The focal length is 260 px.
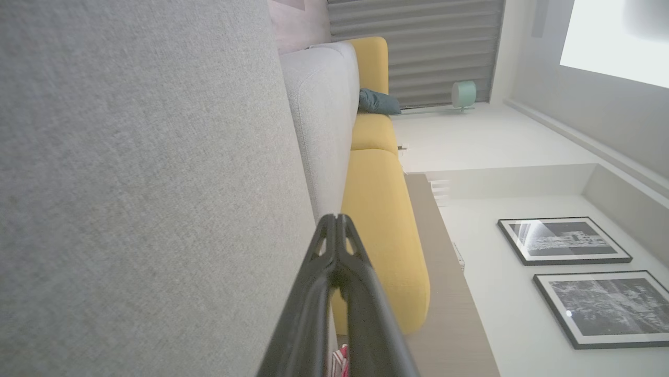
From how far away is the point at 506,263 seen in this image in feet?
4.981

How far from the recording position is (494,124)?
274.9 centimetres

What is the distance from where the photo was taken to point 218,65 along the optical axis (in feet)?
0.682

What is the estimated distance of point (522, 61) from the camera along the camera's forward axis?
3.095 metres

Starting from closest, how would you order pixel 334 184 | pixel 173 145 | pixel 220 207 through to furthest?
pixel 173 145
pixel 220 207
pixel 334 184

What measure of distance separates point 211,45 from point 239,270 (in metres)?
0.186

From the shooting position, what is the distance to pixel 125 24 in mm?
129

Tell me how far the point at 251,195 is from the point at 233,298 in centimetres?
9.3

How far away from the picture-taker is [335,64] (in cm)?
109.6

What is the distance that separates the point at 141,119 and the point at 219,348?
17.0cm

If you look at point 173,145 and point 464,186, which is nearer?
point 173,145

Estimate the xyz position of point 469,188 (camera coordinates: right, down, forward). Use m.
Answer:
(1.098, -0.094, 2.068)

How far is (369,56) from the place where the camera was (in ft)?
8.535

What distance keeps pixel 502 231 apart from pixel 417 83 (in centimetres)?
250.1

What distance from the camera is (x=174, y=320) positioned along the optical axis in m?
0.156

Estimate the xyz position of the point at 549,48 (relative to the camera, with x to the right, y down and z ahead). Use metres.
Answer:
(2.297, -1.608, 2.599)

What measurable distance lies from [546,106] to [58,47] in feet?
12.057

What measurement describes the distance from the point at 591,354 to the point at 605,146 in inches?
71.53

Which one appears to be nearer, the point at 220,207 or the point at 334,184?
the point at 220,207

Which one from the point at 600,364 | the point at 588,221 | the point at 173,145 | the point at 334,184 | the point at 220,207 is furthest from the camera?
the point at 588,221

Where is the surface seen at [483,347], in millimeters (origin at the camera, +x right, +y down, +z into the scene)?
(533, 528, 891)

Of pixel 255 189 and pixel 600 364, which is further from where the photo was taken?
pixel 600 364

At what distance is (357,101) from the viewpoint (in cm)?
217.0
